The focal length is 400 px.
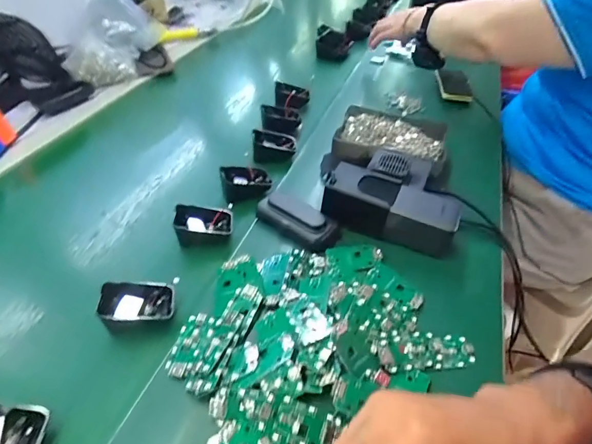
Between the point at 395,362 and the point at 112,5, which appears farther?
the point at 112,5

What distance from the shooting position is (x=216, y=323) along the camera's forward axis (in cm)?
39.0

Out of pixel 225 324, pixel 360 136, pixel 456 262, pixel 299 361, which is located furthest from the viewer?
pixel 360 136

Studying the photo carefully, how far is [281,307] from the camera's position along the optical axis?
0.386 meters

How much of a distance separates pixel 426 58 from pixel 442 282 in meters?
0.477

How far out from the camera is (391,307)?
407 millimetres

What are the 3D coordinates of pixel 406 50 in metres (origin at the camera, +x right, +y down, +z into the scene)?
(0.257, -0.400, 0.929)

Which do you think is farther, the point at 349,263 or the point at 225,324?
the point at 349,263

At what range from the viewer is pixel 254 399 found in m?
0.328

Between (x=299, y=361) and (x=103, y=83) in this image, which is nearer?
(x=299, y=361)

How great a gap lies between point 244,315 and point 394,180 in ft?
0.799

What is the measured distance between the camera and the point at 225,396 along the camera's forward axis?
328 mm

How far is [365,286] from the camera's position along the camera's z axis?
420 mm

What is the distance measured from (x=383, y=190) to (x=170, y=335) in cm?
28.9

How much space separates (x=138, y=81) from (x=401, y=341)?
771 millimetres

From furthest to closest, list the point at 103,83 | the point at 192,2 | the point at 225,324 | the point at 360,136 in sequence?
the point at 192,2
the point at 103,83
the point at 360,136
the point at 225,324

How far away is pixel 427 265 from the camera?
473mm

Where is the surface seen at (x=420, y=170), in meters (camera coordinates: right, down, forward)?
(0.164, -0.068, 0.526)

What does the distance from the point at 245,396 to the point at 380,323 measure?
143mm

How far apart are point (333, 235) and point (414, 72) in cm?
54.2

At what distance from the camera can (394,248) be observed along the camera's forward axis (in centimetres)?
47.4

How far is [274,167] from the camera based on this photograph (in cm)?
63.6

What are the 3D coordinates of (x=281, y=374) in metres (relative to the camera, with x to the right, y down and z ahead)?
(-0.012, 0.127, 0.334)
